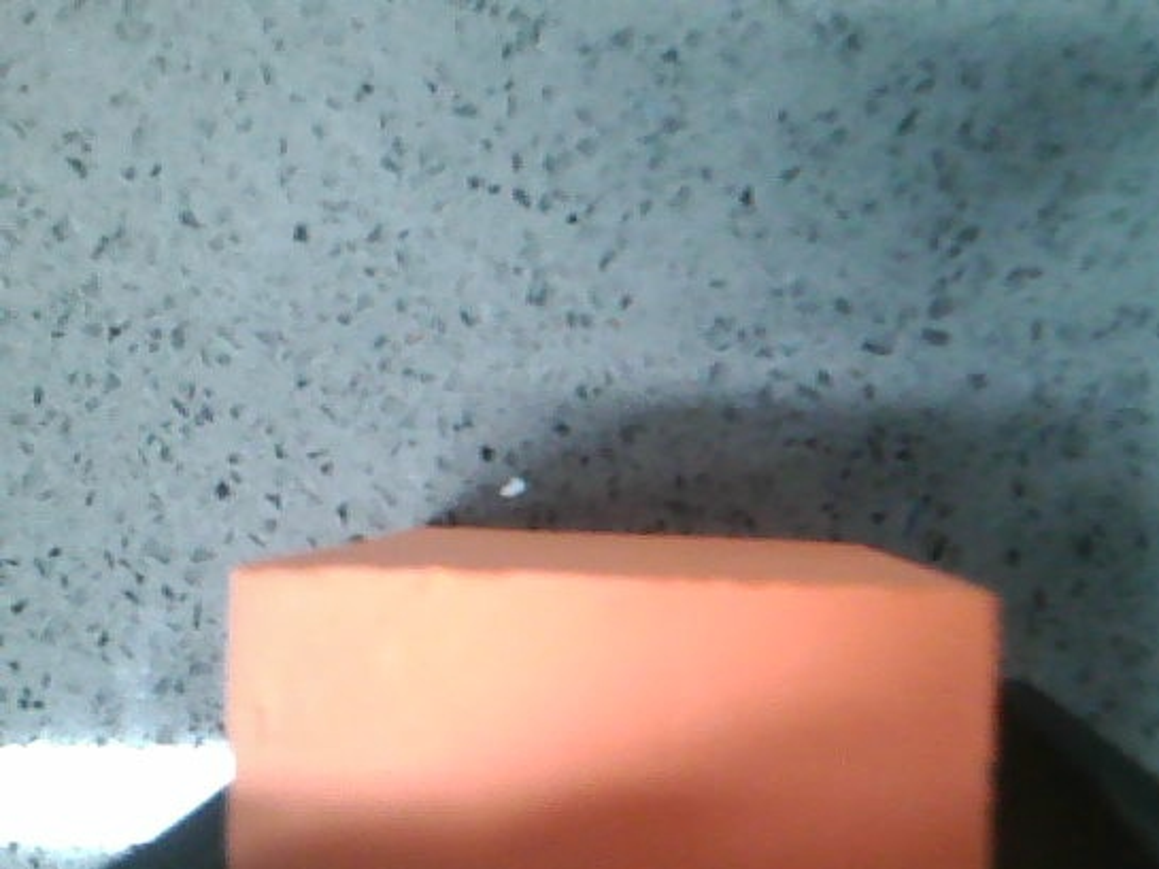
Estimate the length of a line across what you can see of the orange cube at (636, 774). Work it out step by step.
Real span ≈ 5.7 cm
Endpoints: (239, 774), (989, 774)
Apparent span = 989 − 239 = 750 px
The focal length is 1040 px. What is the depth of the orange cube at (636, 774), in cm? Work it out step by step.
Distance = focal length × real span ÷ apparent span = 1040 × 5.7 ÷ 750 = 7.9 cm
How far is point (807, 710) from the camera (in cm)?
8.0
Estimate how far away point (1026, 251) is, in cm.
14.6
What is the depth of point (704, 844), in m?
0.079
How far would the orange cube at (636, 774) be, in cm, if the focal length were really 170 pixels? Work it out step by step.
Distance = focal length × real span ÷ apparent span = 170 × 5.7 ÷ 750 = 1.3 cm
